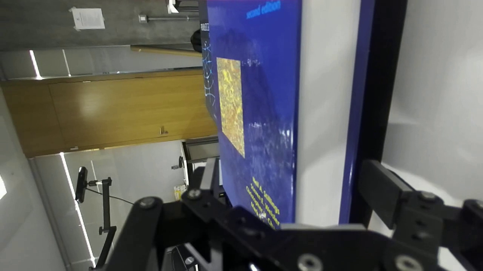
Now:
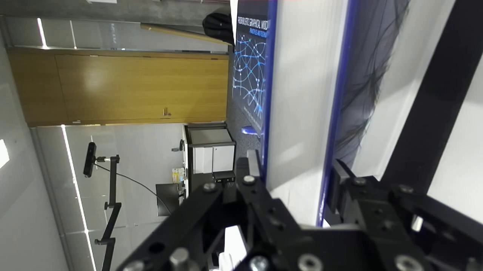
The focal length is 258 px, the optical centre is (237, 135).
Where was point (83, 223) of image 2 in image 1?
[88, 250]
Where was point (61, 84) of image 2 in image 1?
[56, 112]
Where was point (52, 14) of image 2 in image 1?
[42, 45]
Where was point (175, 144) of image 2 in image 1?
[174, 161]
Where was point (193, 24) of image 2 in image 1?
[182, 41]
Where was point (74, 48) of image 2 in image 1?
[69, 76]
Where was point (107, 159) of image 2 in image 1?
[99, 182]
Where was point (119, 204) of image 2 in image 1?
[114, 227]
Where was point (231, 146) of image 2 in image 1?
hidden
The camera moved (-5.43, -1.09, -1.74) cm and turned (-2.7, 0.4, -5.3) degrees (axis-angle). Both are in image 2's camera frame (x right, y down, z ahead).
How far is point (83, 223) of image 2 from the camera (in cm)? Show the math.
In image 1: (88, 250)
Lens distortion: small
With the camera's turn undone = (88, 250) rotated by (2.7, -0.4, 5.3) degrees = (79, 222)
Disparity in x = 79 - 83 = -4 px, too small to triangulate
Estimated depth: about 451.5 cm
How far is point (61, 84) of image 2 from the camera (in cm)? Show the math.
In image 1: (56, 112)
Lens distortion: small
With the camera's turn undone = (56, 112) rotated by (2.7, -0.4, 5.3) degrees = (56, 83)
Disparity in x = 56 - 61 = -5 px, too small to triangulate
Estimated depth: about 344.7 cm
